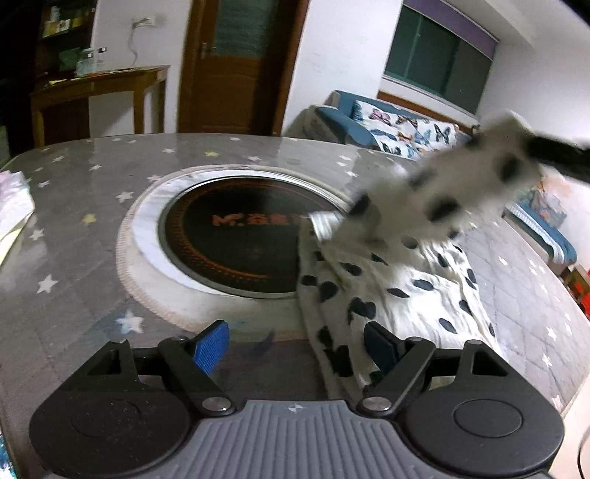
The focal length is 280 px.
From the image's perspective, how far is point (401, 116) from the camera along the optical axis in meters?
1.99

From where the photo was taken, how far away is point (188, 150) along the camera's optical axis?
1.425 feet

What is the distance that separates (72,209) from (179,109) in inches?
78.07

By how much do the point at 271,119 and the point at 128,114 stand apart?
119.8 cm

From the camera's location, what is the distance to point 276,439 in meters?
0.05

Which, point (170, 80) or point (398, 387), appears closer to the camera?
point (398, 387)

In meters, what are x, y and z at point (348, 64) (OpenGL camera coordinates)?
(0.420, 1.603, -1.800)

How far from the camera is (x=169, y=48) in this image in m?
1.41

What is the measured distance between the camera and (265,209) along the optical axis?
1.098 ft

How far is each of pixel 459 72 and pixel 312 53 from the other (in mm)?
2276

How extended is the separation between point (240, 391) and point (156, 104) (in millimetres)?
2244

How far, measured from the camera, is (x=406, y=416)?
0.05 meters

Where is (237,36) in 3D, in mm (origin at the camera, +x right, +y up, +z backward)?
(-483, 1830, -1643)

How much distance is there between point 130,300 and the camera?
188 mm

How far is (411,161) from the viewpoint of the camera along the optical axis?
0.68 meters

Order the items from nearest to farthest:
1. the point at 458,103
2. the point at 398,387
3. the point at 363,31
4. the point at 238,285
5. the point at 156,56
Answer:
the point at 398,387
the point at 238,285
the point at 156,56
the point at 363,31
the point at 458,103

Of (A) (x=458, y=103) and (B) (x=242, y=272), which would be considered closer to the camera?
(B) (x=242, y=272)
